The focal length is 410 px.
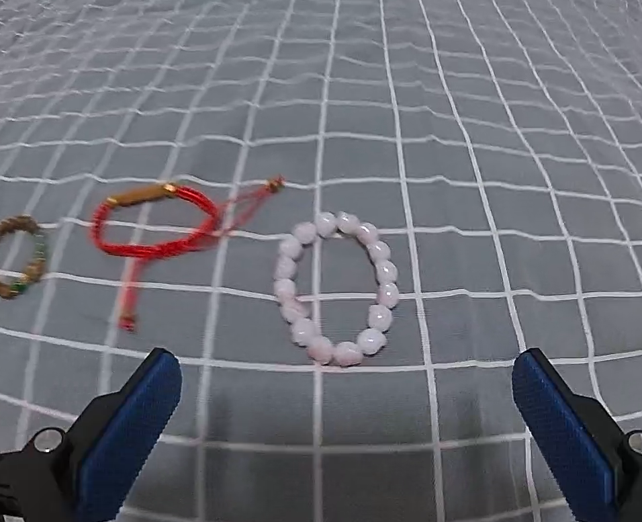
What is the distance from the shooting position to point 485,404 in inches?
6.61

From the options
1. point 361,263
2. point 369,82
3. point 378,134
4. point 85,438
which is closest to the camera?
point 85,438

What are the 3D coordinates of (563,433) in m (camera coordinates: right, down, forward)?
(0.054, 0.040, 0.076)

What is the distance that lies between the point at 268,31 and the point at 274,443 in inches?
13.90

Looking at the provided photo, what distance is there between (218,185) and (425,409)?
0.167 meters

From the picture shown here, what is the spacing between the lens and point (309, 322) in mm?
188

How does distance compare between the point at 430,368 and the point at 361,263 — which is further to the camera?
the point at 361,263

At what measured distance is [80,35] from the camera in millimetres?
384

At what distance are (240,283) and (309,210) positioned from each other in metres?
0.058

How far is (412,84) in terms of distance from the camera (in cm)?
30.1

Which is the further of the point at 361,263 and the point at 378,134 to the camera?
the point at 378,134

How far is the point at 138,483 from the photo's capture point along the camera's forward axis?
0.494 feet

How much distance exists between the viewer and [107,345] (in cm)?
18.0

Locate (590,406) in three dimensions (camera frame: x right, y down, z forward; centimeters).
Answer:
(6.0, 3.4, 7.6)

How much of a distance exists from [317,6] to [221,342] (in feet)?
1.231

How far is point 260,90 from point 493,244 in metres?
0.200

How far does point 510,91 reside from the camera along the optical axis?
12.06 inches

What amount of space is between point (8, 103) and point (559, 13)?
671mm

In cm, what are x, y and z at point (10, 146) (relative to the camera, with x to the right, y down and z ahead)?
(-26.0, -9.0, 26.2)

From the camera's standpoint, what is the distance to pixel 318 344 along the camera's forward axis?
18.1 cm

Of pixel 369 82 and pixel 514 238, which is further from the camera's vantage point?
pixel 369 82

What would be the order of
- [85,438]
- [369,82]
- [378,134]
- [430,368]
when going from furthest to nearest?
1. [369,82]
2. [378,134]
3. [430,368]
4. [85,438]

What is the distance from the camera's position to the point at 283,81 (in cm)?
29.7
